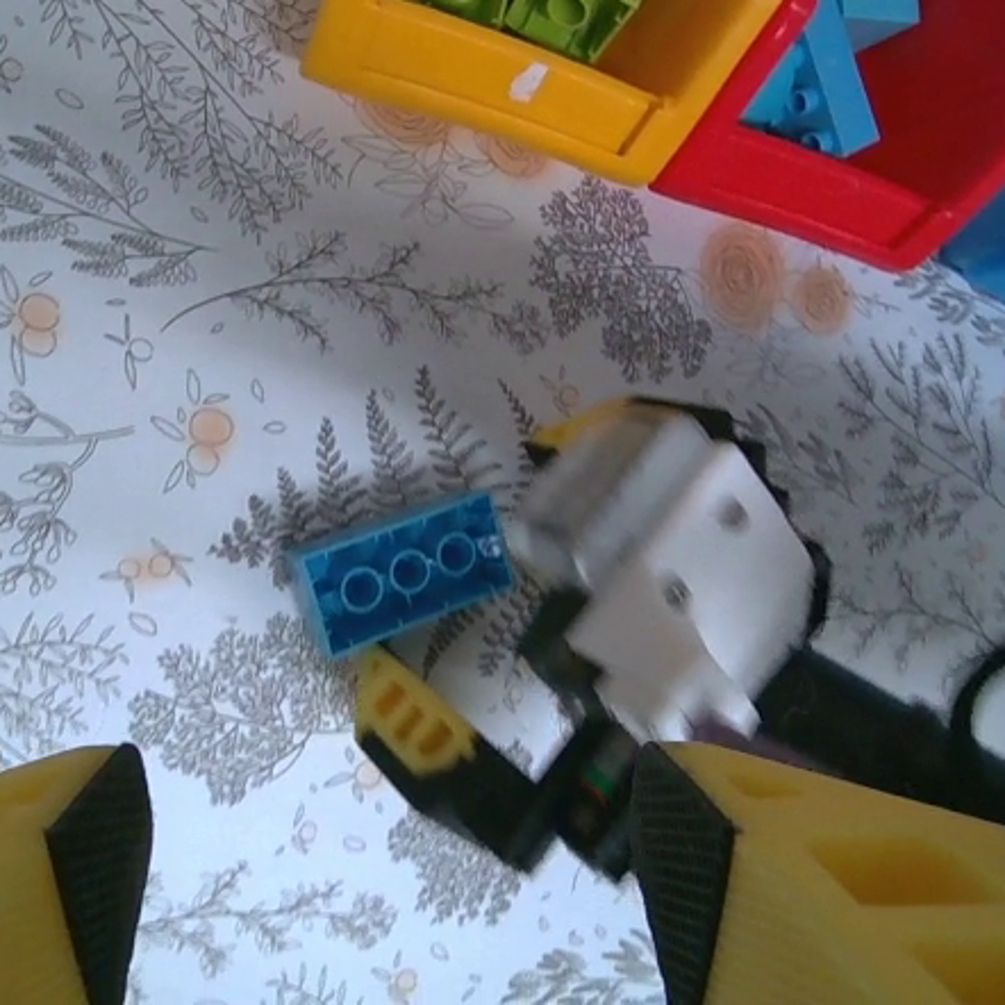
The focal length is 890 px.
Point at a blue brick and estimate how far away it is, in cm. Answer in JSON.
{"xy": [374, 583], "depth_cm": 26.3}
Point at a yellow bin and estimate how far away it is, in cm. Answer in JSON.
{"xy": [617, 117], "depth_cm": 26.9}
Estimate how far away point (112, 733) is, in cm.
25.6
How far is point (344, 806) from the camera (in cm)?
28.2
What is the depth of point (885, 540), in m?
0.37
